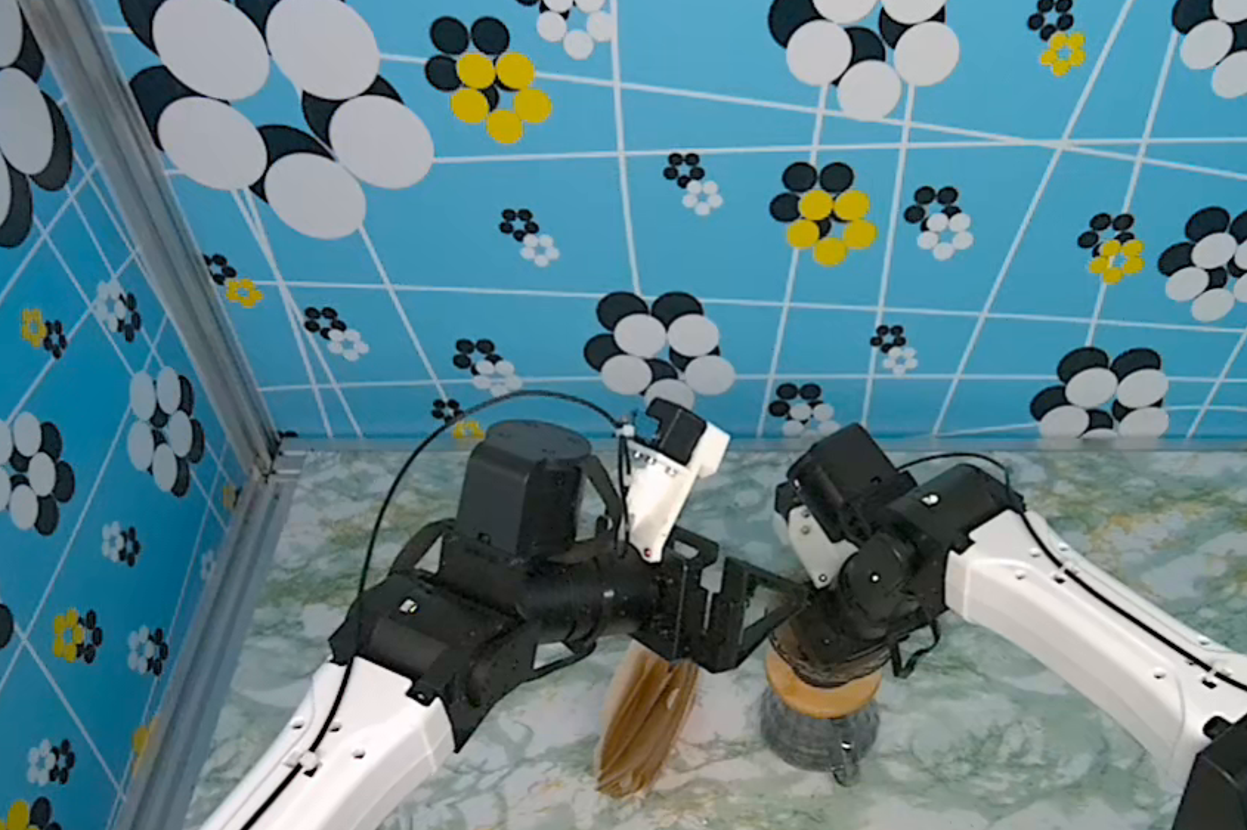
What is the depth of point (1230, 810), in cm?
50.6
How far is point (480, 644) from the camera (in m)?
0.527
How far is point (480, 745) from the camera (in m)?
0.990
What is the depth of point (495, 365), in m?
1.192
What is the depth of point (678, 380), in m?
1.210
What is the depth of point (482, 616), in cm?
54.3
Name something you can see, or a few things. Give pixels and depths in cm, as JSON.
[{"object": "clear glass carafe", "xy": [839, 745], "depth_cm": 90.1}]
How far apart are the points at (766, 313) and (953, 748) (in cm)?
48.6
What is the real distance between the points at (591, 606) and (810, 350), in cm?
64.2
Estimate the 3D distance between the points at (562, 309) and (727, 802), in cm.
53.5
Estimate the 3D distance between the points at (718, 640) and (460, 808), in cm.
42.9
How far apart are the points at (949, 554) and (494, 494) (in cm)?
26.2
